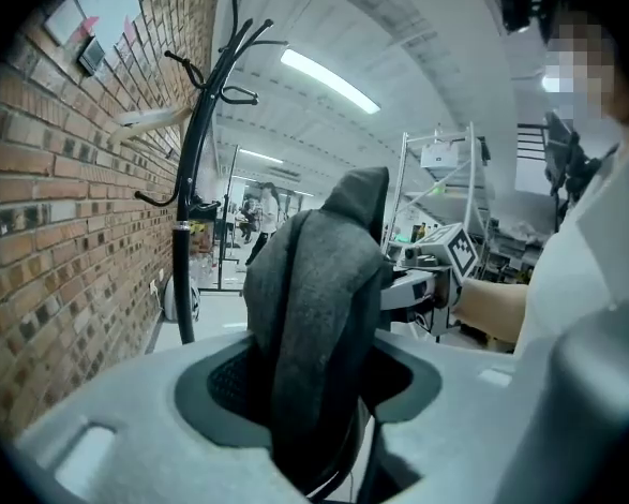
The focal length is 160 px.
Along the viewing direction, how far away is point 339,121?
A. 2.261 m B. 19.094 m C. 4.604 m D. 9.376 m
A
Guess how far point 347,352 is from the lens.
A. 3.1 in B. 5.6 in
A
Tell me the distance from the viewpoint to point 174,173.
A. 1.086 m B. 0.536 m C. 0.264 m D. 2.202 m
A
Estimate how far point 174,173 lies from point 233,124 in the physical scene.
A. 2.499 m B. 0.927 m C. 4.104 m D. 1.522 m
A
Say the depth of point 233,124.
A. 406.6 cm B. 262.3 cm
B
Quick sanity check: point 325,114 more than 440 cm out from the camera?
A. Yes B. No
B
